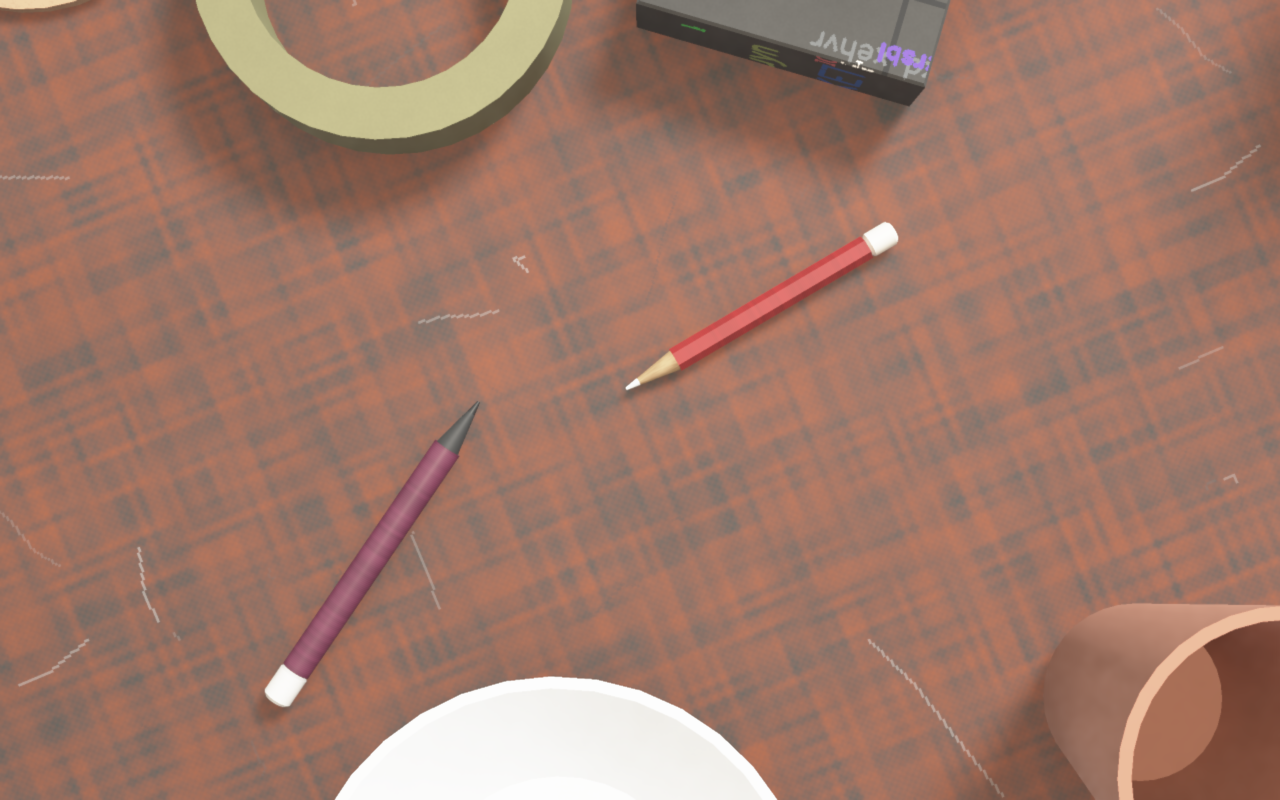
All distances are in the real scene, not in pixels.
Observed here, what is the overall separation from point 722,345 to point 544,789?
0.14 meters

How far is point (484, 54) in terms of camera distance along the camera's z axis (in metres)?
0.43

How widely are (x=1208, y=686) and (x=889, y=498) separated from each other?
10.4 centimetres

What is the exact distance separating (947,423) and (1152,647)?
109 millimetres

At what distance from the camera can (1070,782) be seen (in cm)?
45.4

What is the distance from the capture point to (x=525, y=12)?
1.423 ft

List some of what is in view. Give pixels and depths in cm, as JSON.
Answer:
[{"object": "pen", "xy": [368, 563], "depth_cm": 44.6}]

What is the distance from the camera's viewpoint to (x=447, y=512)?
0.46 meters

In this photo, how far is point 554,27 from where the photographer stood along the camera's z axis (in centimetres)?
43.6

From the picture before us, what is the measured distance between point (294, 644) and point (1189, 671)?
0.833ft

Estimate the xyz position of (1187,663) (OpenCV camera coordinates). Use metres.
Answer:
(0.155, 0.074, 0.450)

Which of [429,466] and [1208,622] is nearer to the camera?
[1208,622]

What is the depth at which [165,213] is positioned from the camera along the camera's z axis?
0.46m

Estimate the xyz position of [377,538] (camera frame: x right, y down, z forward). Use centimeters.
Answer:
(-7.4, 3.9, 44.7)

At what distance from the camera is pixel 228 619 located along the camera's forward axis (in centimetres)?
45.5

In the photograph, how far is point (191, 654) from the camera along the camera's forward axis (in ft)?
1.49

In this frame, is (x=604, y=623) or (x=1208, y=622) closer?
(x=1208, y=622)
